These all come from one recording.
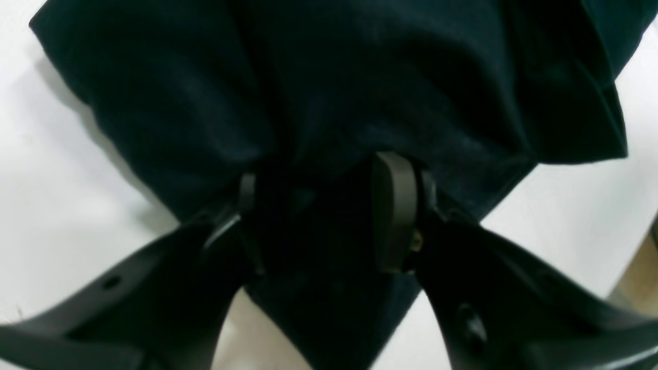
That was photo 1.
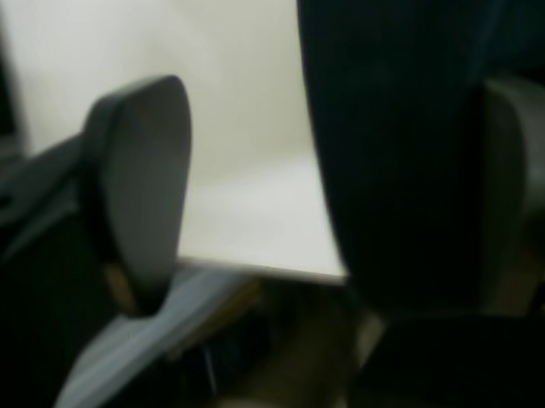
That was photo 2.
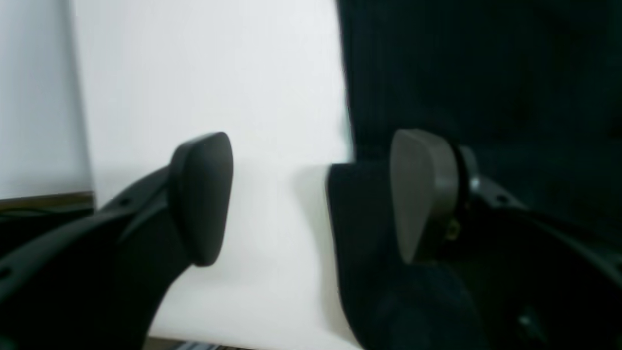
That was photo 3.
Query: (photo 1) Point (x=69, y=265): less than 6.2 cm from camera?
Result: No
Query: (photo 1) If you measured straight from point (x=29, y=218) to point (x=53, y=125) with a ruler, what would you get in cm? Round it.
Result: The real-world distance between point (x=29, y=218) and point (x=53, y=125) is approximately 4 cm.
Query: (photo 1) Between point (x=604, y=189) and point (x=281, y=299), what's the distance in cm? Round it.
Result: Point (x=604, y=189) and point (x=281, y=299) sit about 20 cm from each other.
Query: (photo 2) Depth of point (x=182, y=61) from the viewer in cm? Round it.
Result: The estimated depth of point (x=182, y=61) from the camera is 26 cm.
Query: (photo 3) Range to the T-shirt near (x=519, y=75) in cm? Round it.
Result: The range from the camera to the T-shirt near (x=519, y=75) is 18 cm.
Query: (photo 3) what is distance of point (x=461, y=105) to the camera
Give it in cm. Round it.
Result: Measured from the camera, point (x=461, y=105) is 19 cm away.
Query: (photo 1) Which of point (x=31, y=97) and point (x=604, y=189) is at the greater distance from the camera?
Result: Between point (x=31, y=97) and point (x=604, y=189), the one lying at greater depth is point (x=604, y=189).
